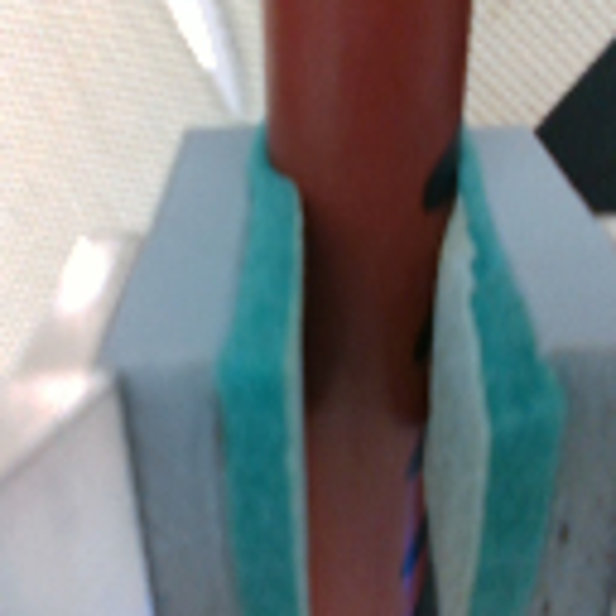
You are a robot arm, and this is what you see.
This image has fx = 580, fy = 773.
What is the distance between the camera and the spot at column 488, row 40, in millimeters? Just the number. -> 158
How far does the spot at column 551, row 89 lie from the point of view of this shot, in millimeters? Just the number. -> 161
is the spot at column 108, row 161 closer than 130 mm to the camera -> No.
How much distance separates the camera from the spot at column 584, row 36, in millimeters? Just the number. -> 157
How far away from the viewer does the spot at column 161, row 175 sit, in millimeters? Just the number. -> 172
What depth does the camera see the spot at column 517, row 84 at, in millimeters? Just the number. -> 162
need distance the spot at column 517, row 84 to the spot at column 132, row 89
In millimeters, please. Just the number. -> 107
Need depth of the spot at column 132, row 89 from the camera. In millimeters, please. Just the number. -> 166
